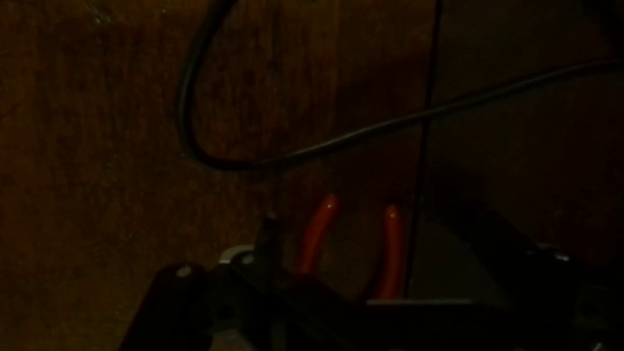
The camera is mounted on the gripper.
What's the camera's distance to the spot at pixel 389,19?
13.9 centimeters

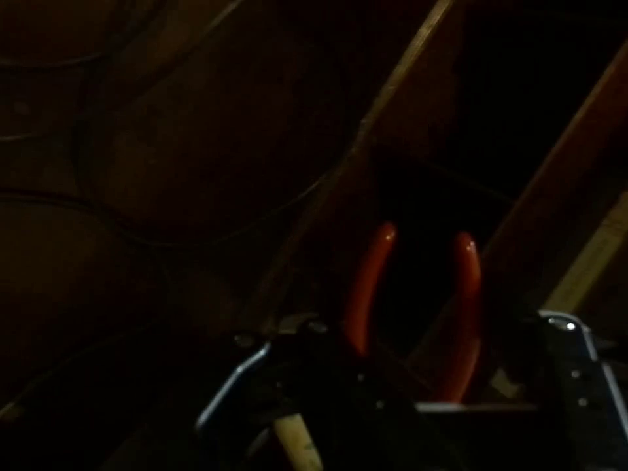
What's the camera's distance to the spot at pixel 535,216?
30.5 centimeters

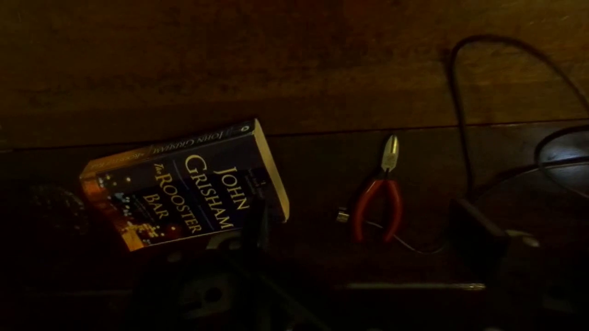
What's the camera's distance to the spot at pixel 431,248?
39.8 centimeters

